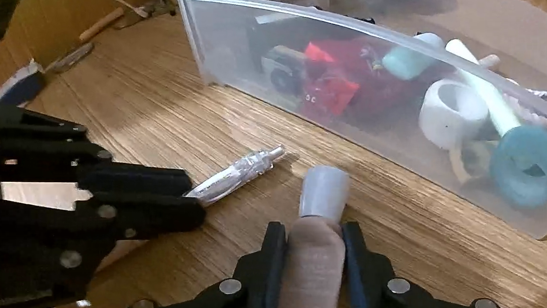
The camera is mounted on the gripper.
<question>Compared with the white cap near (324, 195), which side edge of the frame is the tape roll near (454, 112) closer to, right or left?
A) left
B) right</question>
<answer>B</answer>
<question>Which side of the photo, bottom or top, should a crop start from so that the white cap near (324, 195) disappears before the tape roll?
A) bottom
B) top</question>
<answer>A</answer>
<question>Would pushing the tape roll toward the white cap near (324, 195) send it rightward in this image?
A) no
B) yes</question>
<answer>A</answer>
